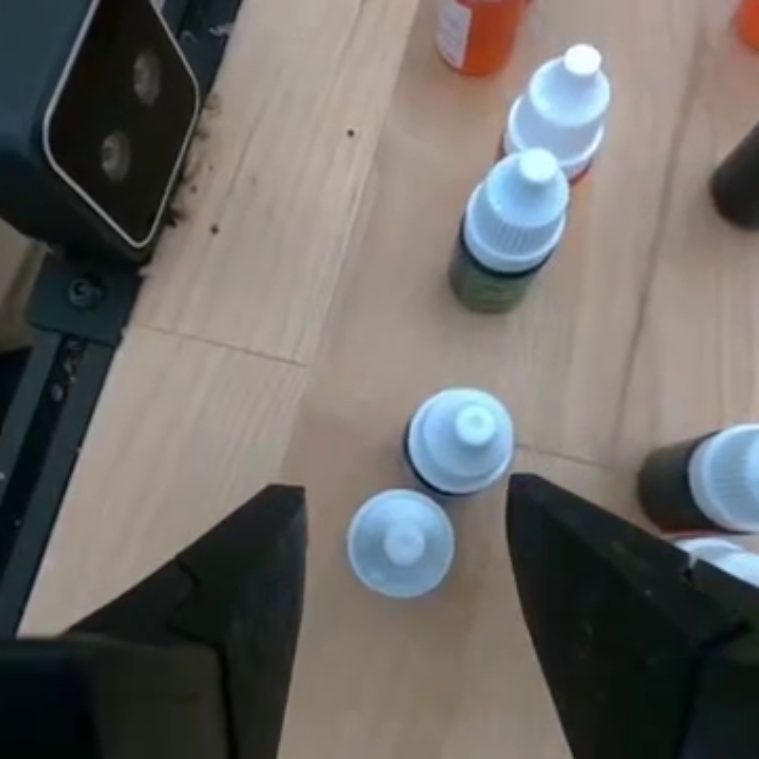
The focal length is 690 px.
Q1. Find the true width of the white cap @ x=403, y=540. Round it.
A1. 2 centimetres

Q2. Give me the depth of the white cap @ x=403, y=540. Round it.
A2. 11 centimetres

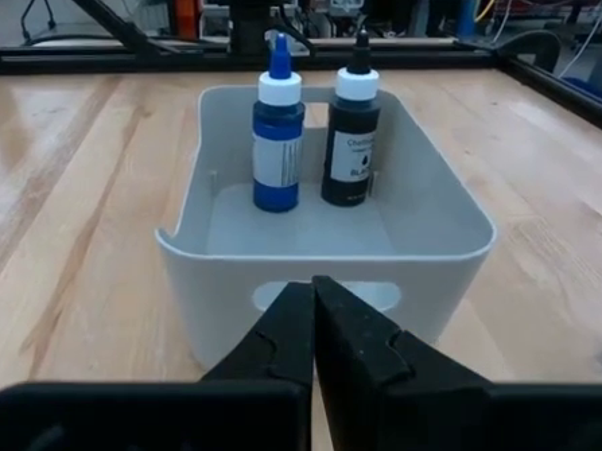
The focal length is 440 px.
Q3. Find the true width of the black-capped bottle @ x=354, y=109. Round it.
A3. 3 centimetres

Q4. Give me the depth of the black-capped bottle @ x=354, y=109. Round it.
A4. 29 centimetres

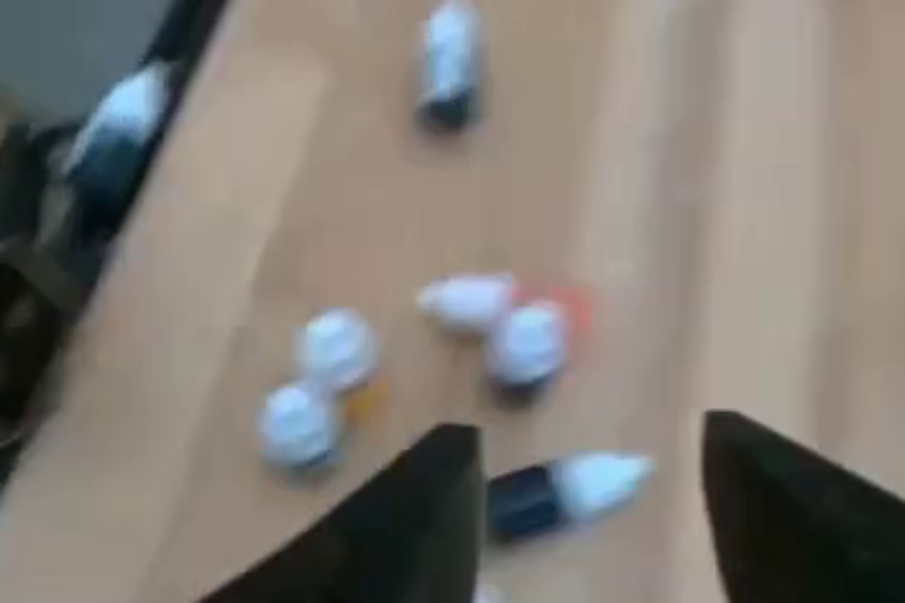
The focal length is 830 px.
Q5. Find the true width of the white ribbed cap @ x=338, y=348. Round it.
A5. 2 centimetres

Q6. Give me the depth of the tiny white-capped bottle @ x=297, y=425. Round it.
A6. 20 centimetres

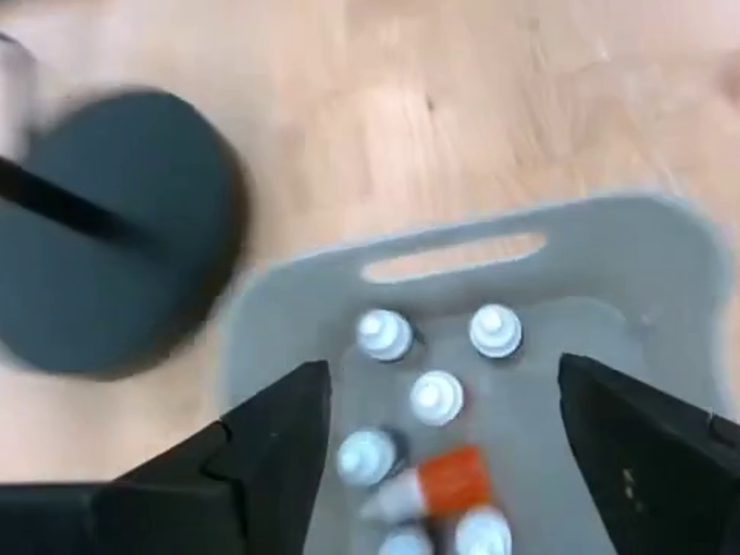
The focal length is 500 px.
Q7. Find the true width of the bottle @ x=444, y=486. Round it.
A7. 2 centimetres

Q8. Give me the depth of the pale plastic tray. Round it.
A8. 18 centimetres

